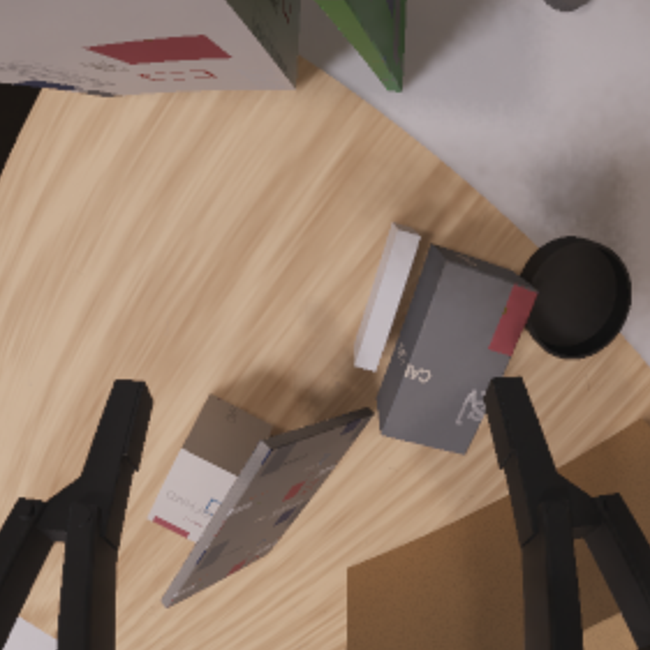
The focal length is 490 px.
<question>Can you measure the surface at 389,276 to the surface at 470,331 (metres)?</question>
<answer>0.04</answer>
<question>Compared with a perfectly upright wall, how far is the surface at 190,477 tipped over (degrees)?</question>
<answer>90</answer>
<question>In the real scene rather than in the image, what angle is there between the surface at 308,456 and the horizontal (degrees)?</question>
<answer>55</answer>
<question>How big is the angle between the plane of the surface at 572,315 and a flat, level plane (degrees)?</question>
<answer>0</answer>
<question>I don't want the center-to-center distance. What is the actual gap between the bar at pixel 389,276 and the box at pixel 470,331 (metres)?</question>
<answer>0.01</answer>
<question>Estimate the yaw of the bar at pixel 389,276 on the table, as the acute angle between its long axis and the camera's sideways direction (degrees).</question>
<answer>75</answer>
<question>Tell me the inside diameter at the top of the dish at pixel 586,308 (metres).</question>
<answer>0.05</answer>
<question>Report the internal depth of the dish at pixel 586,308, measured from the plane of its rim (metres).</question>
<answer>0.01</answer>
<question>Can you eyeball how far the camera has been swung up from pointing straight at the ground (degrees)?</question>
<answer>20</answer>
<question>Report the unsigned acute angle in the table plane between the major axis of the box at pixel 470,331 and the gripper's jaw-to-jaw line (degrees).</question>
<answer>74</answer>
